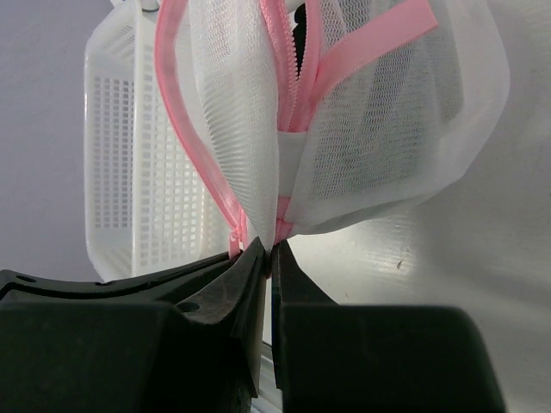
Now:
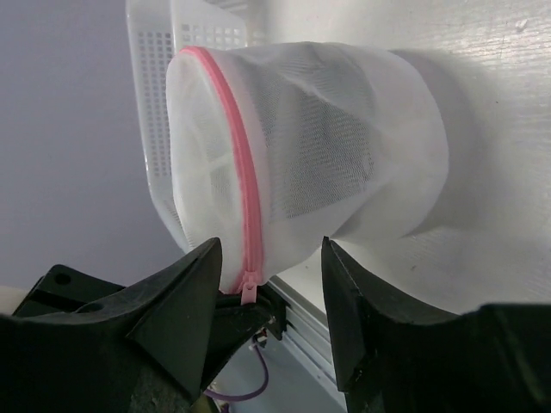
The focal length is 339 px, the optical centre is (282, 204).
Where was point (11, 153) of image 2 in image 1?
out of view
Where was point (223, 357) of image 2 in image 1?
moved
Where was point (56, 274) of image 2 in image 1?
moved
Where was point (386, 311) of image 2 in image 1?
on the gripper
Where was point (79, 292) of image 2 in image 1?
moved
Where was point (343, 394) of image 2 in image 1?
on the gripper
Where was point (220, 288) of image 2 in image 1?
moved
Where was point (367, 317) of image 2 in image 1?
on the gripper
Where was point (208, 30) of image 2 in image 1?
hidden
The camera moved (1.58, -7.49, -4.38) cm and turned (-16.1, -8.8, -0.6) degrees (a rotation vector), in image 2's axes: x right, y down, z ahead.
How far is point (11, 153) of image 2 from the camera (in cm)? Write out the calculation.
Same point in image 1: out of view, so can't triangulate
Depth by eye ≈ 59.1 cm
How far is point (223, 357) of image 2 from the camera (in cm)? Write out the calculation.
Same point in image 1: it moved, so can't triangulate
Depth by eye ≈ 18.9 cm
